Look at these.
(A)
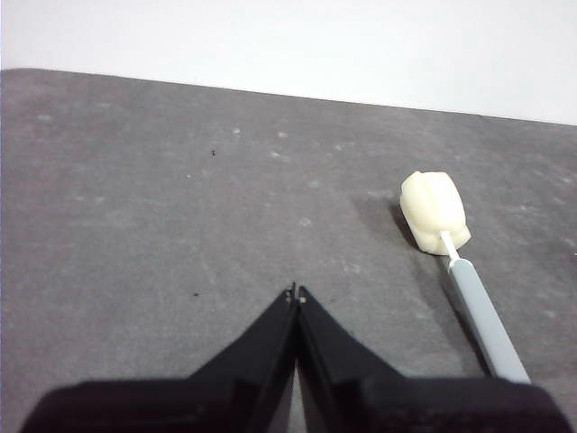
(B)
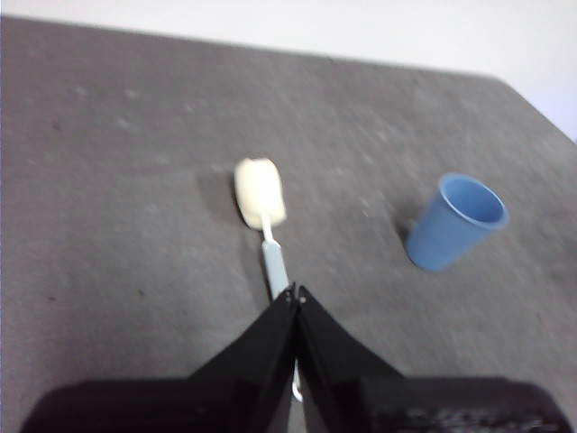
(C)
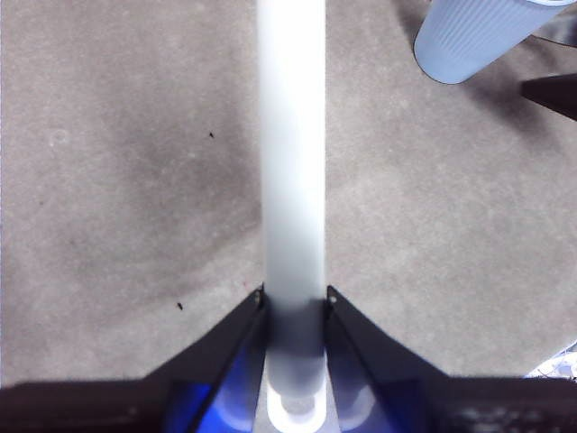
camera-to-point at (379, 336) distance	0.095 m
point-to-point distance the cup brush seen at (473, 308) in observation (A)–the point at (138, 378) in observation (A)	0.227 m
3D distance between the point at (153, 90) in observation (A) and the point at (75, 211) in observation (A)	0.353 m
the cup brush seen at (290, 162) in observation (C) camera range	0.109 m
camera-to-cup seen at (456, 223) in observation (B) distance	0.448 m
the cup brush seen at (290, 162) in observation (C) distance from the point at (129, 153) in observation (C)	0.207 m
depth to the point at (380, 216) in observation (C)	0.300 m
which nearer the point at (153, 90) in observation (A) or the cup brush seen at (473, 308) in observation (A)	the cup brush seen at (473, 308) in observation (A)
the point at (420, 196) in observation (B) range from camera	0.629 m
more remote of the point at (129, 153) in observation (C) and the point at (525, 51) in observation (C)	the point at (525, 51) in observation (C)
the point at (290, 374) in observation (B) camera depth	0.115 m
